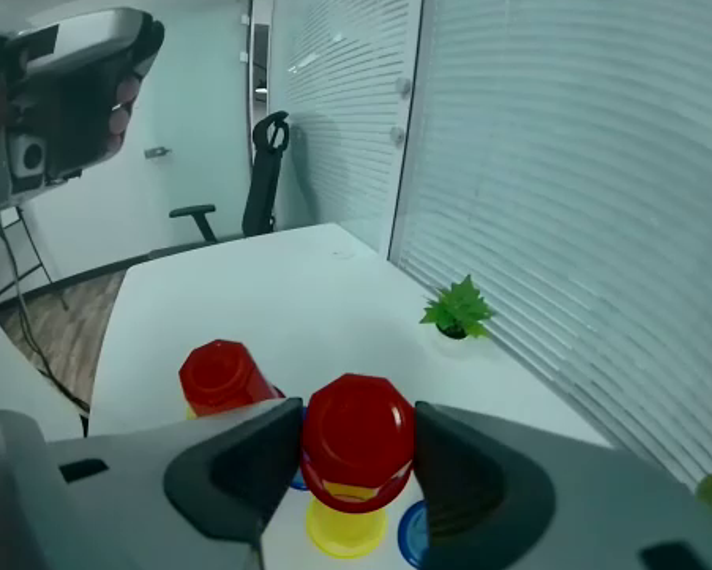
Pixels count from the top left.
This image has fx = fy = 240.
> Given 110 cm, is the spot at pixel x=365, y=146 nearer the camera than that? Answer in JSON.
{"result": true}
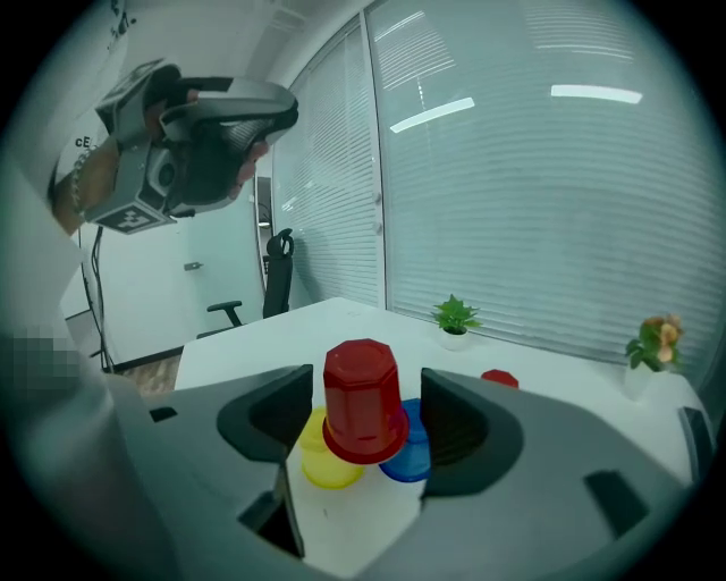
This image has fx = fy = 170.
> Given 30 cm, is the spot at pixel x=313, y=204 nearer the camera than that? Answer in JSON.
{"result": false}
